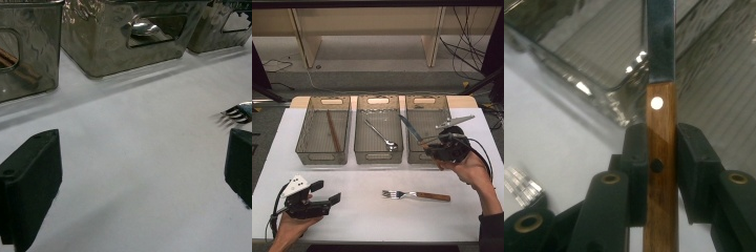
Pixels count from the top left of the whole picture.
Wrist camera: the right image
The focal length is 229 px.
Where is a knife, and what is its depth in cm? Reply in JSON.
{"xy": [661, 121], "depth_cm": 8.5}
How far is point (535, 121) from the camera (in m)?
0.257
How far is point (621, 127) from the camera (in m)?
0.246
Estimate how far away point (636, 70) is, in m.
0.181
